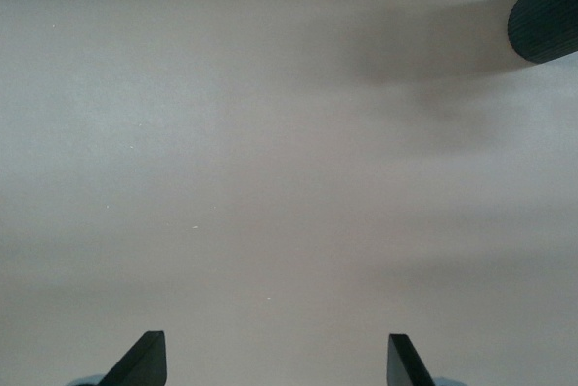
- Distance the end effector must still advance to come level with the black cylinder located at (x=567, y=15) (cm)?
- 24.6 cm
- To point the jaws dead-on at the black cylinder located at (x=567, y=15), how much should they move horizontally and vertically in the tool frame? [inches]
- right by 11.1 in and up by 9.0 in
